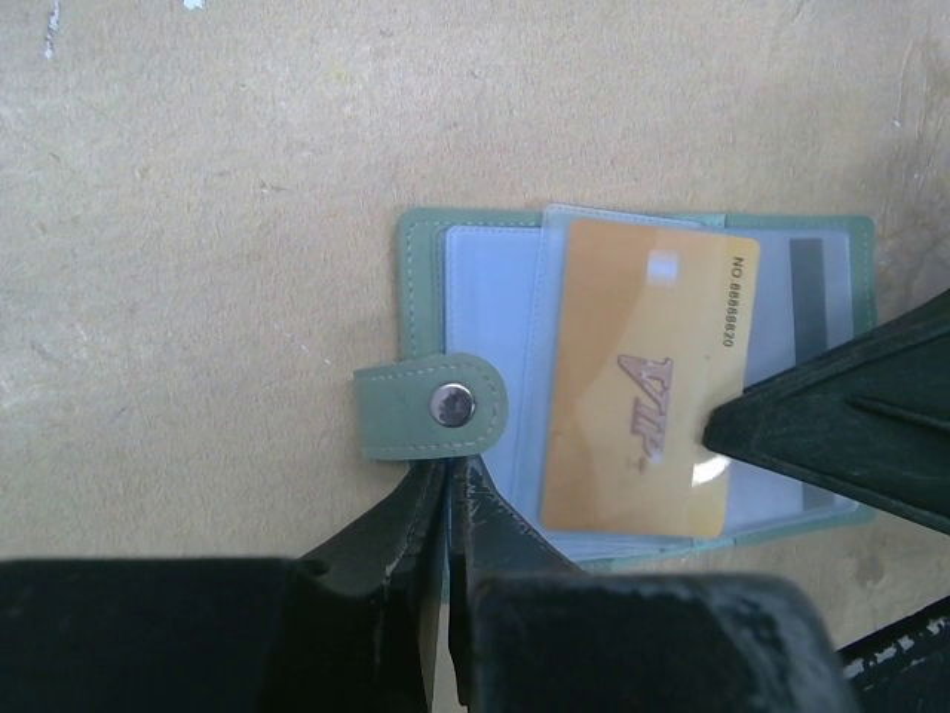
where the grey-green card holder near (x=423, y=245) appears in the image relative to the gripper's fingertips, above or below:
Above.
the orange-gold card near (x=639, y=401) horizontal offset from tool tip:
Right by 5 centimetres.
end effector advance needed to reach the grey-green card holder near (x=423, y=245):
4 centimetres.
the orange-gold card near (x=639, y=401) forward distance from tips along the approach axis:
2 centimetres.
